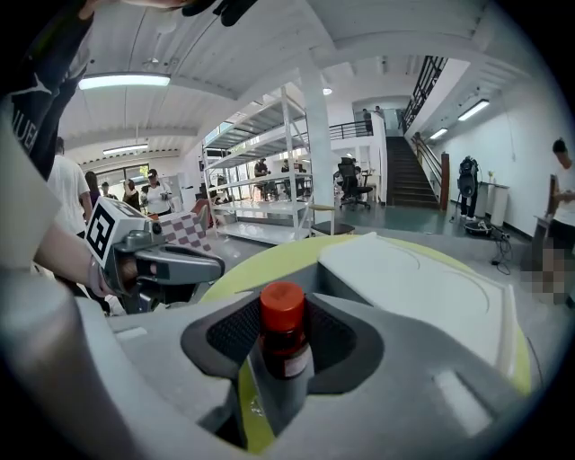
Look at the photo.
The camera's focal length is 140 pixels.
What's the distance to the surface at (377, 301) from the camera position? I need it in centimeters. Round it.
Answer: Roughly 10 cm.
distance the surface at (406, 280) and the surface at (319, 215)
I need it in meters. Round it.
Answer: Roughly 1.76 m in a straight line.
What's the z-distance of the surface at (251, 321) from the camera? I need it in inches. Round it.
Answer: 3 in or so.
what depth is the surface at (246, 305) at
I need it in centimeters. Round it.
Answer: Looks like 8 cm.
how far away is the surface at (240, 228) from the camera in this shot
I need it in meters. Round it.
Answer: The depth is 2.51 m.
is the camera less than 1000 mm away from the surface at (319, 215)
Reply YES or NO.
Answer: NO
